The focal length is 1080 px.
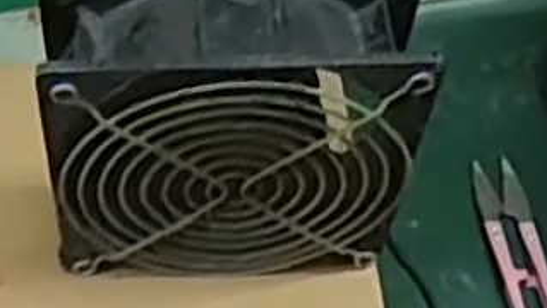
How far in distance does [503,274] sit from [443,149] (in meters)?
0.071

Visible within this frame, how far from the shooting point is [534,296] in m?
0.475

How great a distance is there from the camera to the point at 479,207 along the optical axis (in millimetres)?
502

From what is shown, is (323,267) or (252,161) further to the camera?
(323,267)

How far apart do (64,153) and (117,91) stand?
0.038 meters

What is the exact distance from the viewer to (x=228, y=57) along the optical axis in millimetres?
315

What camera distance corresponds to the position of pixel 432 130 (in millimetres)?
530

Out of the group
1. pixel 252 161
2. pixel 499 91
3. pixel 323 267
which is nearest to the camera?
pixel 252 161

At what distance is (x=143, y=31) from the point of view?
32.8 cm

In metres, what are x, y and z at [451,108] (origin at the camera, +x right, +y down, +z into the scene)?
(0.086, -0.022, 0.538)

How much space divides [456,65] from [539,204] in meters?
0.085

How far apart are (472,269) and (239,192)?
0.528 feet

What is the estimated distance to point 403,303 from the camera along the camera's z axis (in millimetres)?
466

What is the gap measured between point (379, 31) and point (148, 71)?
0.077 m

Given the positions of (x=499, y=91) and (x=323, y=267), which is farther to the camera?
(x=499, y=91)

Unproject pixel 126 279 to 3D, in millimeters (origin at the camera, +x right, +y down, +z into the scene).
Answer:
(-56, 48, 404)

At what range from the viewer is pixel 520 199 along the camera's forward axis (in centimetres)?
50.5

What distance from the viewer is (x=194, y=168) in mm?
348

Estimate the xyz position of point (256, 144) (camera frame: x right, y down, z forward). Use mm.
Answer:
(-6, -3, 343)

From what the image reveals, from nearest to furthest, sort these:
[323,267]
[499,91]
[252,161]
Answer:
[252,161]
[323,267]
[499,91]

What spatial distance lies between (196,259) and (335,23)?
10.6 centimetres

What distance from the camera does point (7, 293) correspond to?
391 millimetres
